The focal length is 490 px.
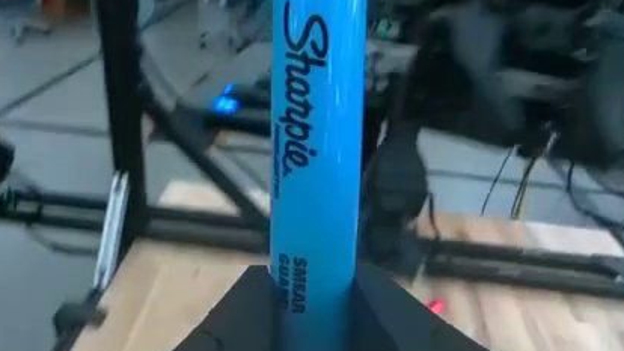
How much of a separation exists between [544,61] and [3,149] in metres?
0.727

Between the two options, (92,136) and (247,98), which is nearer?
(247,98)

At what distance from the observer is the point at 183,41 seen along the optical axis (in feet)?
15.451

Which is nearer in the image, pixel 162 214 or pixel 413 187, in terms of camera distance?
pixel 413 187

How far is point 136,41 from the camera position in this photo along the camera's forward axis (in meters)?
0.585

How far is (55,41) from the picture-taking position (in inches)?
180.30

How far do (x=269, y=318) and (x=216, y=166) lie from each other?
0.588m

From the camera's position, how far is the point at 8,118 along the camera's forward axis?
2.960 m

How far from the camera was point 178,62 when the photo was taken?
4.124 meters

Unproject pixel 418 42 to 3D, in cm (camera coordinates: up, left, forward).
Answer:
(6.6, -5.2, 25.5)

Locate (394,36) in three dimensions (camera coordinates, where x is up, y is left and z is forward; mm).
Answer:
(71, -41, 261)

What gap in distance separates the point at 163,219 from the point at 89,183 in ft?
6.225

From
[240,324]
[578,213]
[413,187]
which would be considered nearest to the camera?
[240,324]

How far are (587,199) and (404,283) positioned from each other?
272.3 cm

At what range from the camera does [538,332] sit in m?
0.649

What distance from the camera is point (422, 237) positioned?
30.55 inches

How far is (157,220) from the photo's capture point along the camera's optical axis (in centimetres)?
74.1
